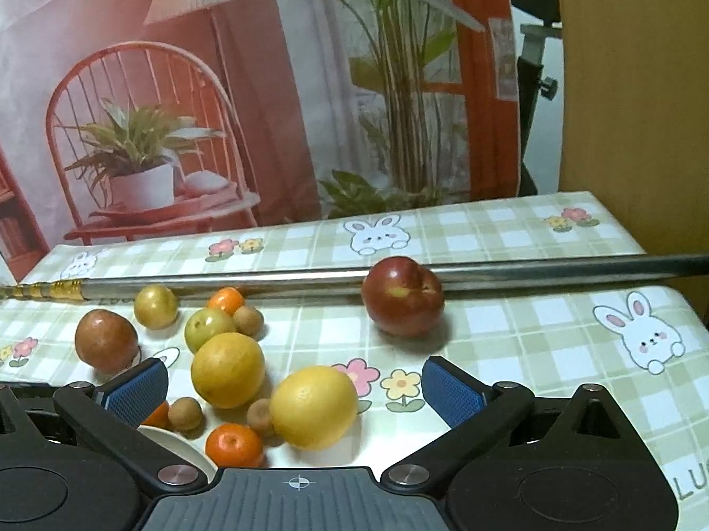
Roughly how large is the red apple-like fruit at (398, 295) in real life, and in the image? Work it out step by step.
Physical size ≈ 6.8 cm
Opposite edges: (366, 275), (438, 320)
Size in the image = √((438 − 366)² + (320 − 275)²) = 85 px
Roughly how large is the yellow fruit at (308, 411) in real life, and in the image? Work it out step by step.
Physical size ≈ 5.8 cm
Opposite edges: (283, 437), (346, 374)
Size in the image = √((346 − 283)² + (437 − 374)²) = 89 px
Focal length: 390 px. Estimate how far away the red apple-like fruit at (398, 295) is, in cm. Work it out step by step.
Depth = focal length × physical size ÷ size in the image = 390 × 6.8 ÷ 85 = 31.2 cm
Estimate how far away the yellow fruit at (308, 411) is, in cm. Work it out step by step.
Depth = focal length × physical size ÷ size in the image = 390 × 5.8 ÷ 89 = 25.4 cm
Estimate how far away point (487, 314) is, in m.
0.32
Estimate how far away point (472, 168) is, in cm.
63.5
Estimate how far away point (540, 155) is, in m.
0.83
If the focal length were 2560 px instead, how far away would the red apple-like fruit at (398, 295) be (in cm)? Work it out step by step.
Depth = focal length × physical size ÷ size in the image = 2560 × 6.8 ÷ 85 = 204.8 cm
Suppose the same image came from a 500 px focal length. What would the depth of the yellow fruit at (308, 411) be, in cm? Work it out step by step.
Depth = focal length × physical size ÷ size in the image = 500 × 5.8 ÷ 89 = 32.6 cm
